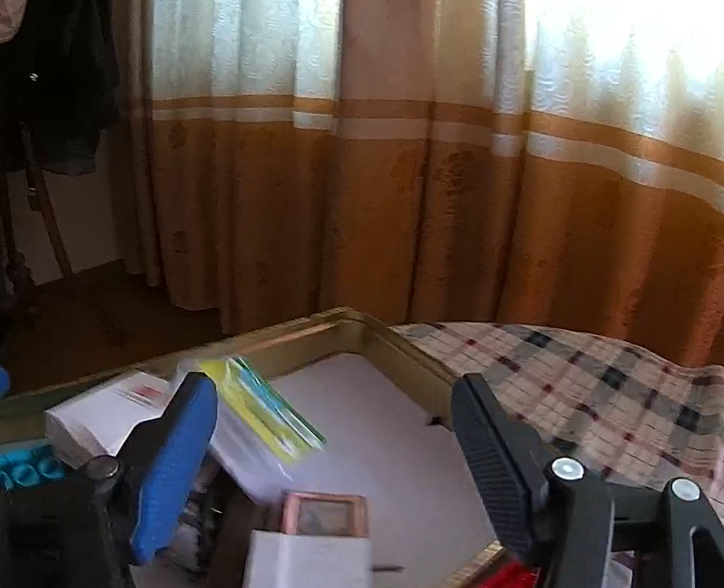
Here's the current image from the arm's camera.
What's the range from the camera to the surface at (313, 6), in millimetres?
The range from the camera to the surface at (313, 6) is 727 mm.
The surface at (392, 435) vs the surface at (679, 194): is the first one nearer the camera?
Yes.
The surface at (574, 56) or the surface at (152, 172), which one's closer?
Between the surface at (152, 172) and the surface at (574, 56), the one that comes first in depth is the surface at (574, 56).
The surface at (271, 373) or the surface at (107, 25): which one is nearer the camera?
Of the surface at (271, 373) and the surface at (107, 25), the camera is closer to the surface at (271, 373).
